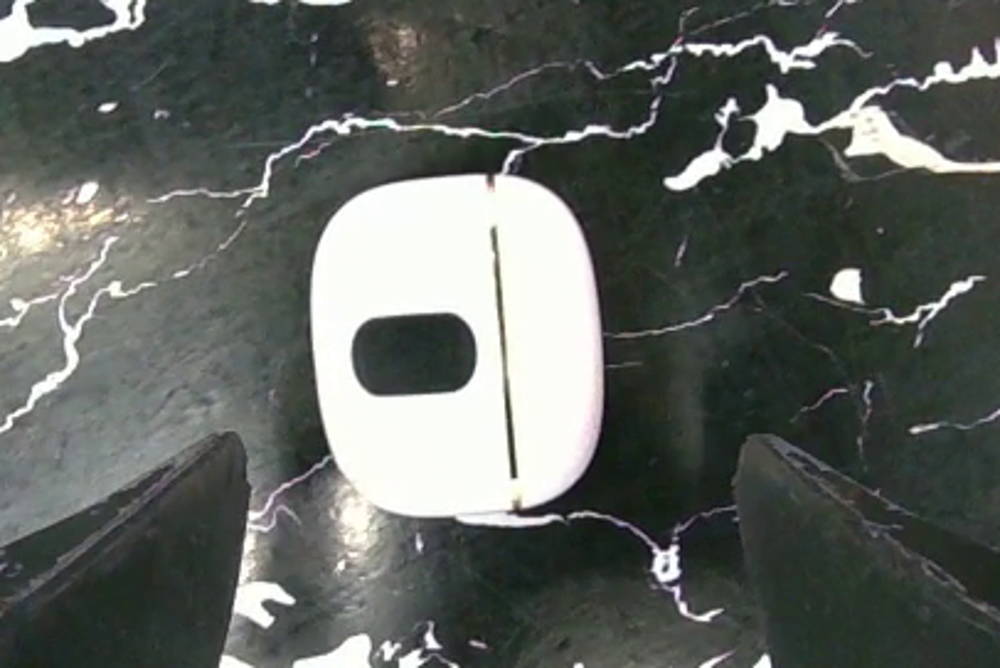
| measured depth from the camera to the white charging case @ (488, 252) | 0.15 m. |
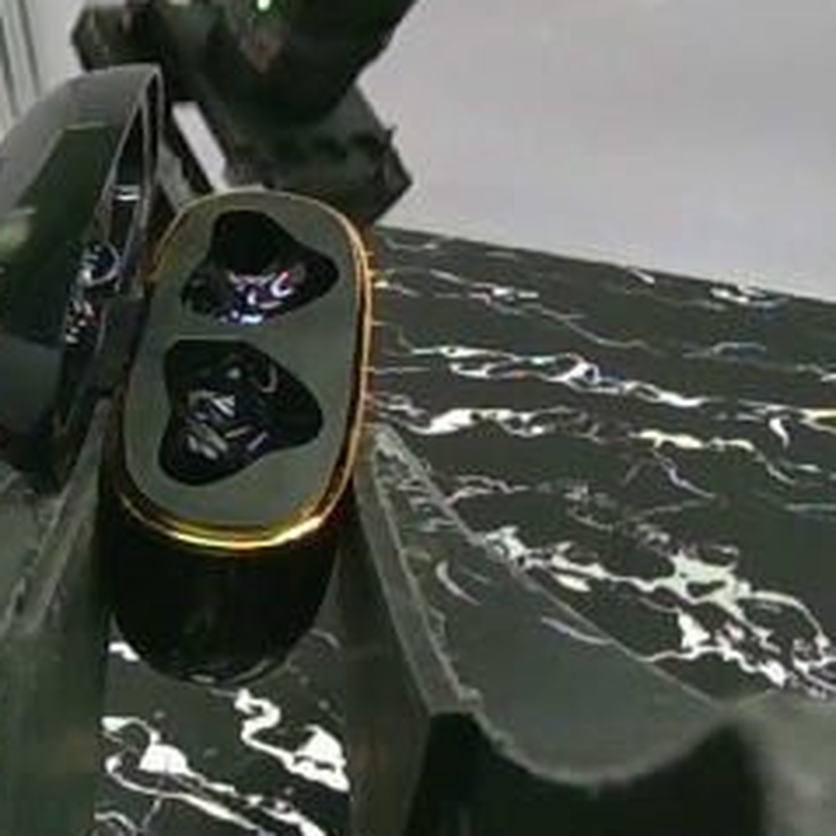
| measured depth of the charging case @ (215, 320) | 0.14 m. |
